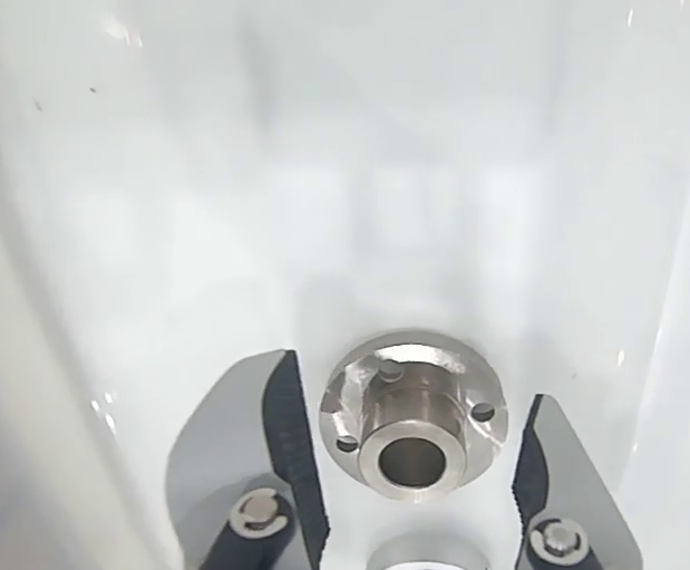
Give an estimate of the distance between the flanged hub at pixel x=414, y=431 and the white tray at pixel x=50, y=260. Tell me briefly.
Somewhere around 0.111 m.
how far away is the white tray at pixel x=50, y=260 from the camera in this shot
Tell me briefly.
That's 0.160 m.
Tell me the distance from the viewpoint to the flanged hub at pixel x=414, y=431. Tell me briefly.
0.133 m, roughly.
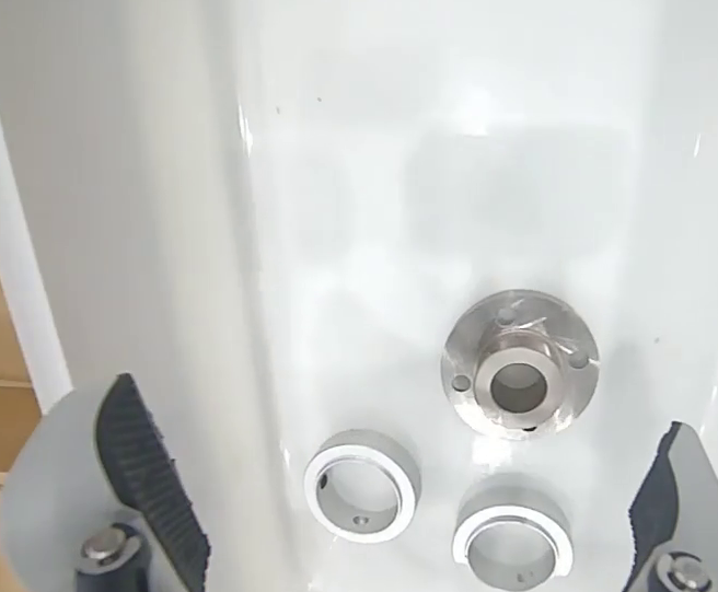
Give an estimate of the distance between pixel x=294, y=117 and pixel x=230, y=287. Tell me briefly.
Somewhere around 0.068 m.
how far away is the flanged metal hub at pixel x=520, y=375 from the camera in this shot
Tell me briefly.
That's 0.173 m.
Tell me the distance from the viewpoint to pixel x=70, y=509. Tell me briefly.
0.082 m, roughly.
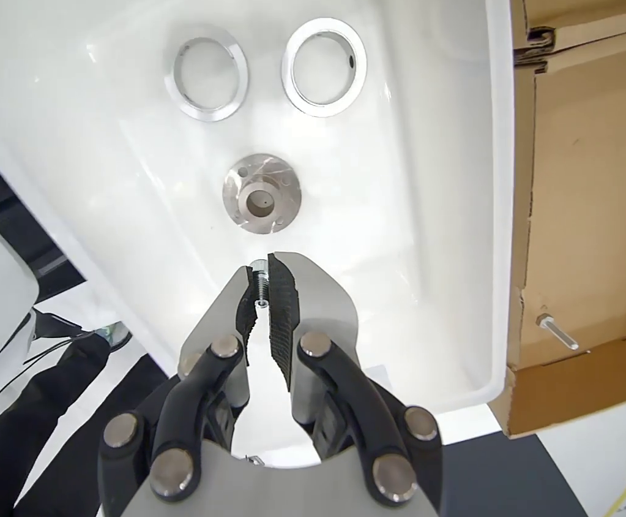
Give an estimate of the distance between the cardboard box at pixel x=595, y=176 and the flanged hub at pixel x=260, y=192. Tell me briefly.
Somewhere around 0.258 m.
how far away is the cardboard box at pixel x=595, y=176 from the camera in this shot
Tell me briefly.
That's 0.234 m.
Tell me the distance from the viewpoint to pixel x=573, y=312. Tell me briefly.
0.300 m, roughly.
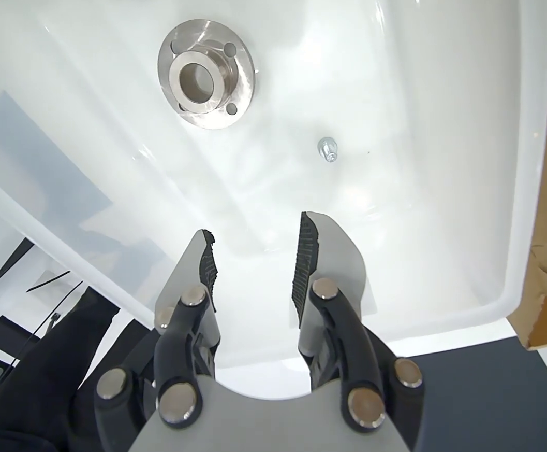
Give an estimate of the distance between the metal flange at pixel x=206, y=81 and the shallow white tray at pixel x=422, y=100. Tell me briefly.
Somewhere around 0.129 m.
how far away is pixel x=333, y=51 from the camera in this shot
Tell me briefly.
That's 0.139 m.
Tell me the distance from the viewpoint to the small bolt at pixel x=328, y=150. Tell me briefly.
0.170 m, roughly.
